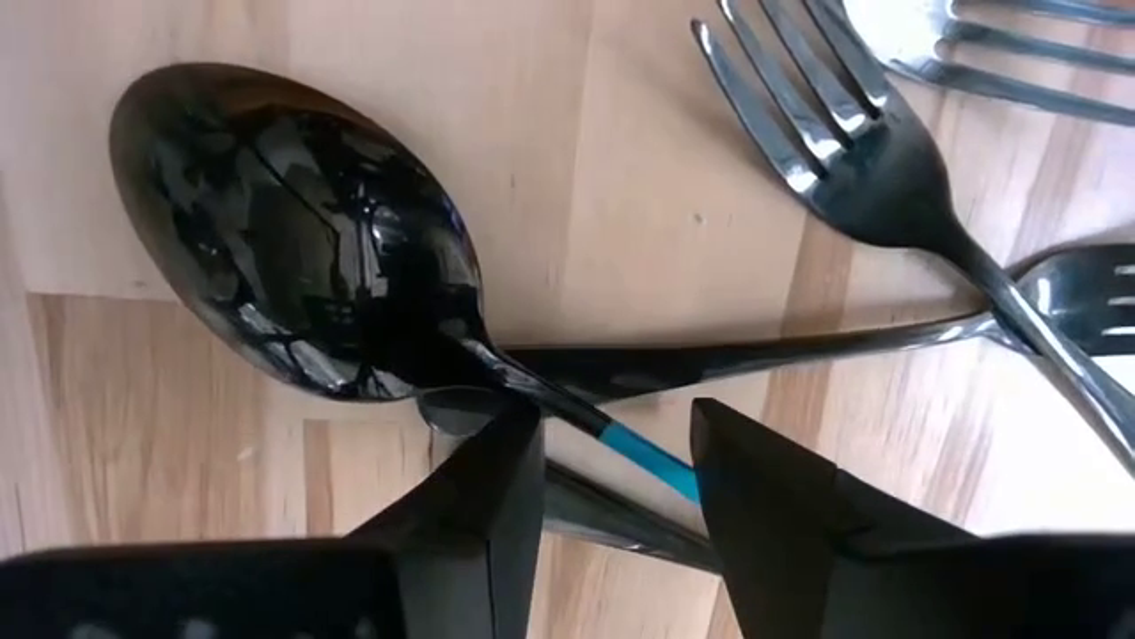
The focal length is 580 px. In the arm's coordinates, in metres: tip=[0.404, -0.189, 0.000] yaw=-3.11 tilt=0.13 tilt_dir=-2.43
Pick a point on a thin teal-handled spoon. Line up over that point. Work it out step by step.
Thin teal-handled spoon: pixel (320, 267)
Where the gripper would land: (632, 413)
Error right in the image: about -0.048 m
Error up in the image: about 0.033 m
Image right, in the arm's axes = (cos(yaw), sin(yaw)) = (cos(-3.11), sin(-3.11)) = (-1.000, -0.032)
Image up, in the arm's axes = (-sin(yaw), cos(yaw)) = (0.032, -1.000)
Move = error right * image right + error up * image up = -0.048 * (-1.000, -0.032) + 0.033 * (0.032, -1.000) = (0.049, -0.031) m
New position = tip + move = (0.404, -0.189) + (0.049, -0.031) = (0.453, -0.220) m
Distance to move = sqrt(0.049^2 + (-0.031)^2) = 0.058 m
Lined up before moving (within 0.02 m)? 0.058 >= 0.02, so no
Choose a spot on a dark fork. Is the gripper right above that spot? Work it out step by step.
Dark fork: pixel (834, 144)
Where the gripper would land: (632, 413)
Error right in the image: about 0.034 m
Error up in the image: about 0.050 m
Image right, in the arm's axes = (cos(yaw), sin(yaw)) = (cos(-3.11), sin(-3.11)) = (-1.000, -0.032)
Image up, in the arm's axes = (-sin(yaw), cos(yaw)) = (0.032, -1.000)
Move = error right * image right + error up * image up = 0.034 * (-1.000, -0.032) + 0.050 * (0.032, -1.000) = (-0.032, -0.051) m
New position = tip + move = (0.404, -0.189) + (-0.032, -0.051) = (0.372, -0.240) m
Distance to move = sqrt((-0.032)^2 + (-0.051)^2) = 0.060 m
Lined up (within 0.02 m)? 0.060 >= 0.02, so no
